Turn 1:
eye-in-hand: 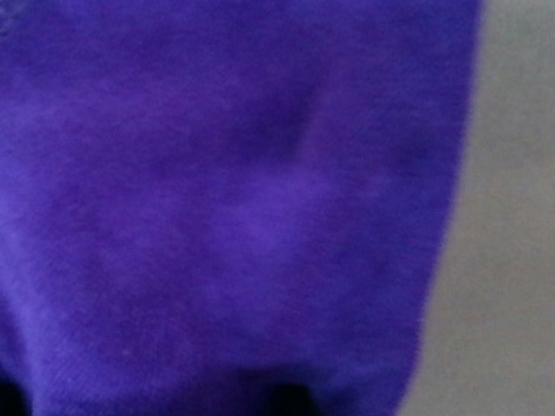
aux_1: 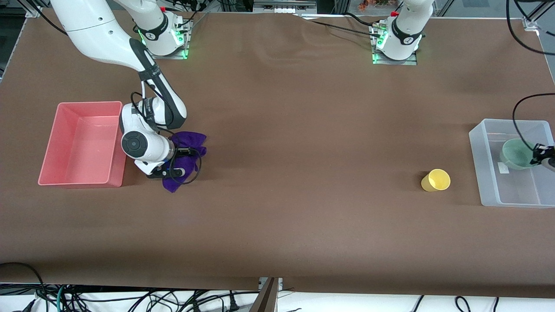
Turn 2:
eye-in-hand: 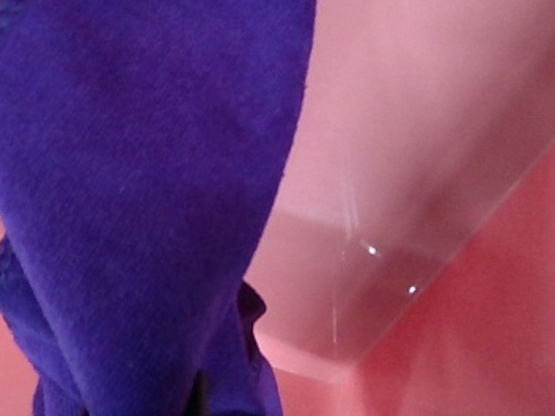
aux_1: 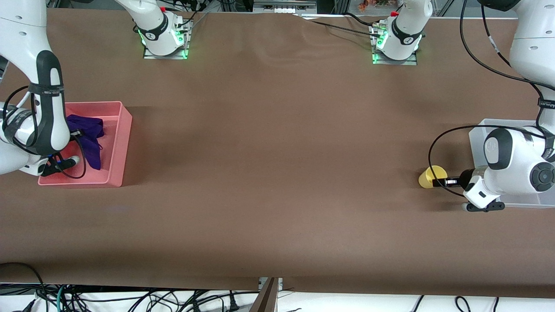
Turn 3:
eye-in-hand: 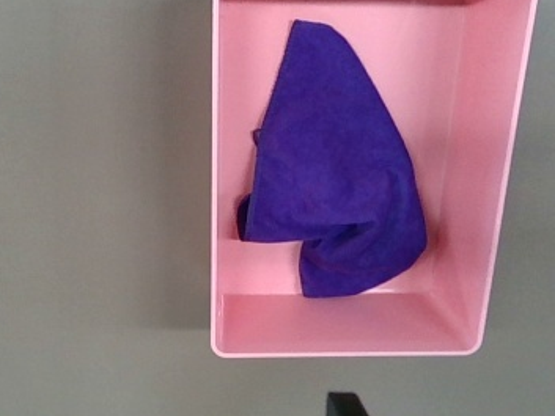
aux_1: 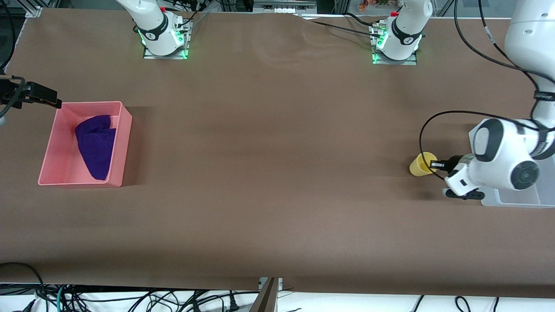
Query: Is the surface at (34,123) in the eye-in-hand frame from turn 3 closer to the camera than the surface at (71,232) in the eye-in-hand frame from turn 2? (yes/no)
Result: No
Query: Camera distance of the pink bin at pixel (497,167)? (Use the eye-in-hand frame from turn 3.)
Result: About 0.525m
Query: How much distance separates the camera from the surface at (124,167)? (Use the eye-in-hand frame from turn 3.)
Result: About 0.572m
